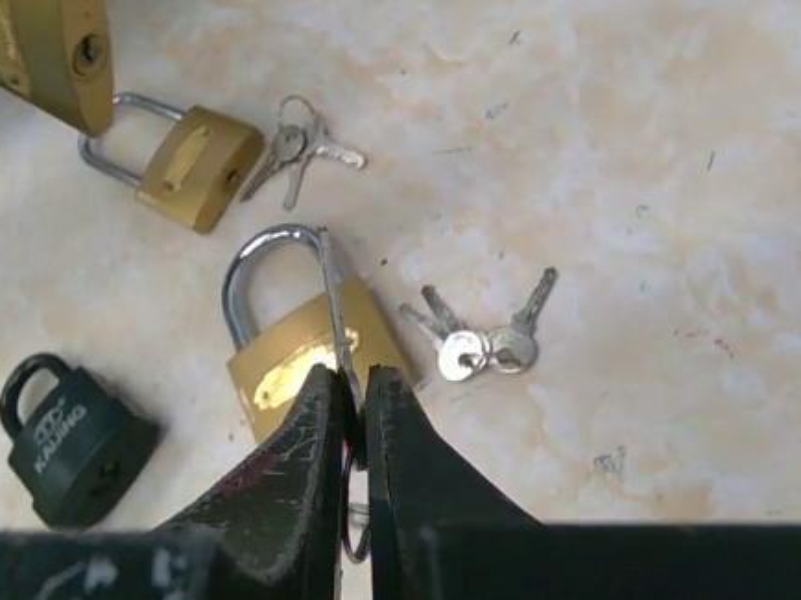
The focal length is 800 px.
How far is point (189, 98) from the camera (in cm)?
42.1
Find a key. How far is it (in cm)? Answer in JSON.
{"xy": [515, 349], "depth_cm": 29.5}
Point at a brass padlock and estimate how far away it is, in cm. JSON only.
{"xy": [205, 156], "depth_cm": 37.4}
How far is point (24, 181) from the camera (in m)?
0.45
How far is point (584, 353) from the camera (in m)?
0.28
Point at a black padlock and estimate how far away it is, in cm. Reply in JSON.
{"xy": [85, 440], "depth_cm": 32.3}
